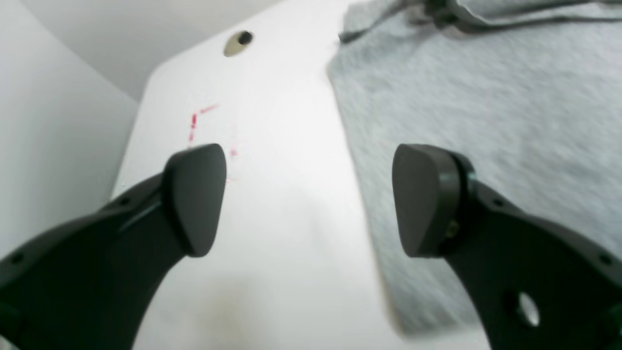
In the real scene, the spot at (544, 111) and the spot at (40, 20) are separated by 84.0 cm, point to point.
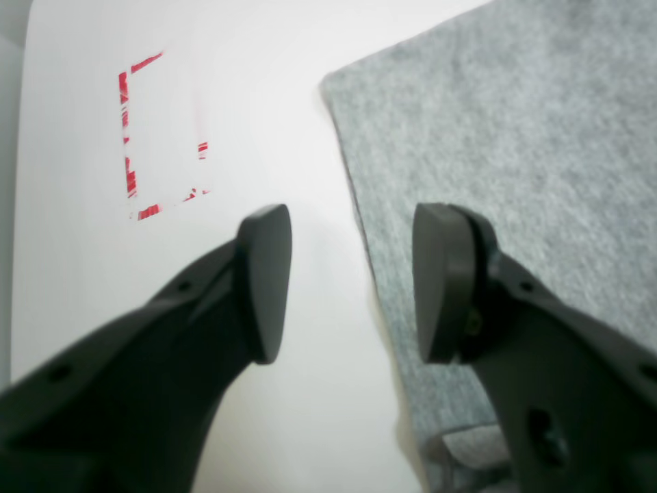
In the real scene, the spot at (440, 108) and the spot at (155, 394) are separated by 21.8 cm, point to point.
